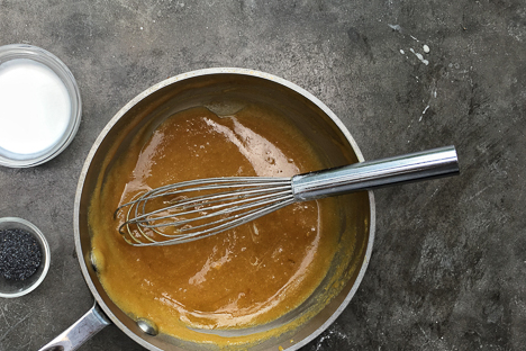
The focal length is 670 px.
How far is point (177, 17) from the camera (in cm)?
51.7
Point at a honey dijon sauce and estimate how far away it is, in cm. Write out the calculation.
Position in the image: (221, 259)
Opposite edges: (141, 317), (296, 128)
Size in the image = √((296 − 141)² + (317 − 128)²) = 244 px
Actual size ≈ 17.6 cm
Distance from the camera = focal length × actual size / size in the image = 670 × 17.6 / 244 = 48.3 cm
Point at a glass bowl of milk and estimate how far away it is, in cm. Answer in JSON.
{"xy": [19, 106], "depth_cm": 52.8}
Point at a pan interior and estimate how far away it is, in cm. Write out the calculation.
Position in the image: (228, 104)
Opposite edges: (170, 81), (307, 340)
Size in the image = √((307 − 170)² + (340 − 81)²) = 293 px
Actual size ≈ 20.4 cm
Distance from the camera = focal length × actual size / size in the image = 670 × 20.4 / 293 = 46.6 cm
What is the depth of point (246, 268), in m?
0.480
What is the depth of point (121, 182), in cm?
48.4
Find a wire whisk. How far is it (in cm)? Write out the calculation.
Position in the image: (263, 197)
Opposite edges: (118, 227), (455, 156)
Size in the image = √((455 − 118)² + (227 − 156)²) = 344 px
Actual size ≈ 23.5 cm
Distance from the camera = focal length × actual size / size in the image = 670 × 23.5 / 344 = 45.8 cm
